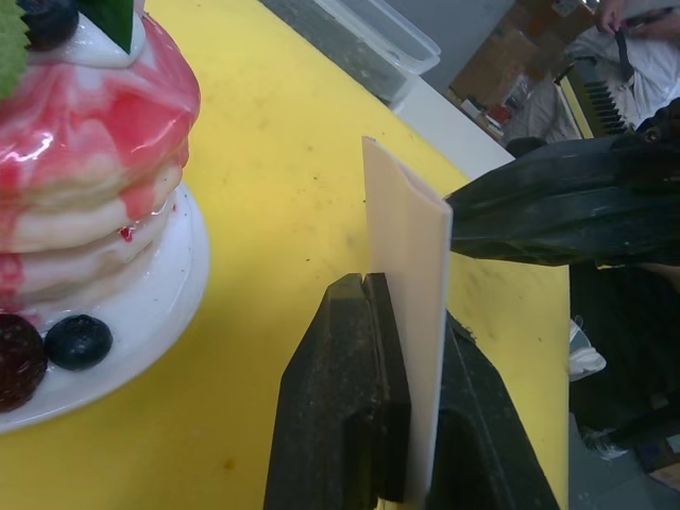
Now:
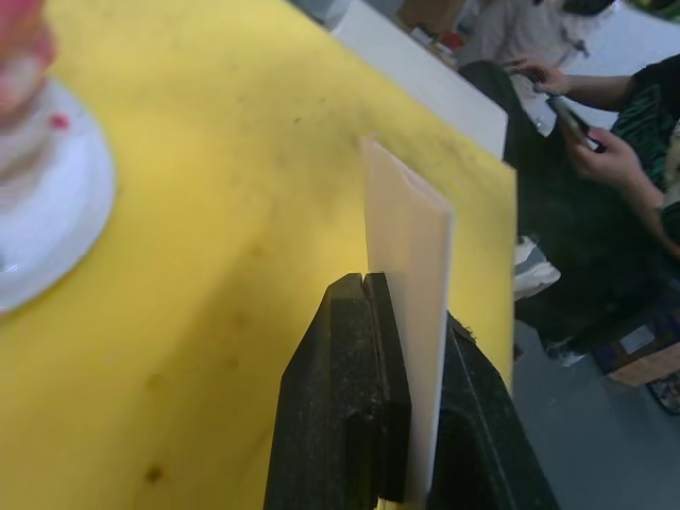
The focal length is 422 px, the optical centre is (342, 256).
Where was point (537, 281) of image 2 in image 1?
[580, 367]
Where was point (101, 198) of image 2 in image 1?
[197, 276]
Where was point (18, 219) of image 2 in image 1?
[132, 296]
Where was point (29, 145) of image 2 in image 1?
[153, 233]
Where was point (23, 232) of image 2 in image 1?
[135, 308]
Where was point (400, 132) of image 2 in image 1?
hidden
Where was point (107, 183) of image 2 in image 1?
[203, 262]
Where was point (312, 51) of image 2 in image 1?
[379, 133]
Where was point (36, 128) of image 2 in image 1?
[160, 218]
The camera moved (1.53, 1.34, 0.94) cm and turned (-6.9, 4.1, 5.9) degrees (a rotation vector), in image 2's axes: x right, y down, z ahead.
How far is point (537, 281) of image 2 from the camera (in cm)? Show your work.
In image 1: (580, 367)
Lens distortion: small
Without the rotation = (580, 367) rotated by (6.9, -4.1, -5.9) degrees = (544, 289)
Disparity in y = 289 − 281 = 8 px, too small to triangulate
Depth ≈ 73.7 cm
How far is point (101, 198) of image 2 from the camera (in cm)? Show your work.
In image 1: (197, 276)
Lens distortion: small
Without the rotation = (197, 276) rotated by (6.9, -4.1, -5.9) degrees = (163, 242)
Disparity in x = 163 − 101 = 62 px
Pixels from centre = 163 − 342 = -179 px
Depth = (focal length × move right − pixels from centre × move ahead) / disparity = (422 × 1.53 − (-179) × 0.94) / 62 = (645.66 − (-168.26)) / 62 = 813.92 / 62 = 13.1 cm
